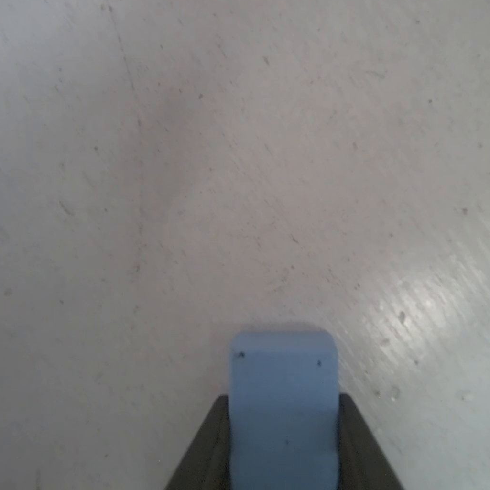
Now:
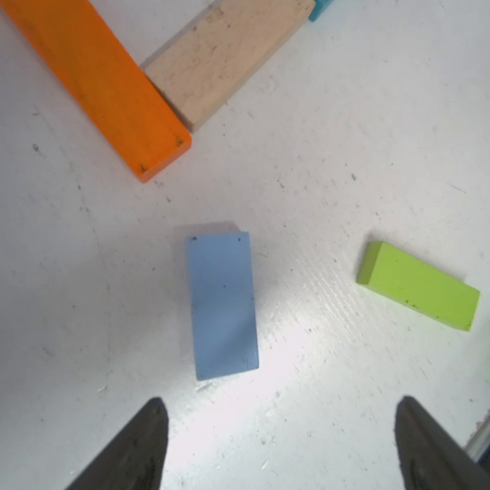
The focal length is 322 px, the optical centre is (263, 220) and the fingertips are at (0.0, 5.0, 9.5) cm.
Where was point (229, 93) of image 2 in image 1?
out of view
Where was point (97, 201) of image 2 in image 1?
out of view
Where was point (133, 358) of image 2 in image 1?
[173, 230]
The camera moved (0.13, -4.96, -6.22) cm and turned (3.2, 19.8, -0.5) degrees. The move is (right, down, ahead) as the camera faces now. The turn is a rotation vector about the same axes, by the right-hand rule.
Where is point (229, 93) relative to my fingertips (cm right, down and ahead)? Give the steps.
Match in image 1: out of view, so can't triangulate
Depth: about 15.0 cm
Right of the camera: about -1.6 cm
Down from the camera: about -5.6 cm
From the fingertips = (right, down, depth) - fingertips = (-1.6, -5.6, 15.0) - (0.0, 5.0, 9.5) = (-1.6, -10.6, 5.5) cm
Between the fingers? no
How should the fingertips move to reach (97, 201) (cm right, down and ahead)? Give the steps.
Match in image 1: out of view, so can't triangulate
Depth: about 13.9 cm
Right of the camera = (x - centre x) * depth / focal length = (97 - 263) * 13.9 / 322 = -7.2 cm
Down from the camera = (y - centre y) * depth / focal length = (201 - 220) * 13.9 / 322 = -0.8 cm
From the fingertips = (right, down, depth) - fingertips = (-7.2, -0.8, 13.9) - (0.0, 5.0, 9.5) = (-7.2, -5.8, 4.4) cm
Between the fingers? no
